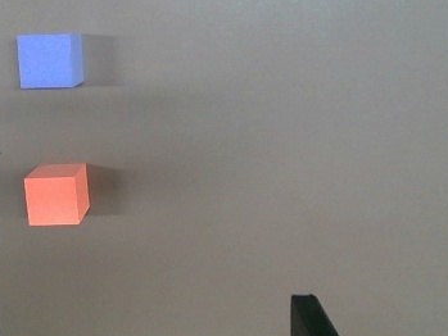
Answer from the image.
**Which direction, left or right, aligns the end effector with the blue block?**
left

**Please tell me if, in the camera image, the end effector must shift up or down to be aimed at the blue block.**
up

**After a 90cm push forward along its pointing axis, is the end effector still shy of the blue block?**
No

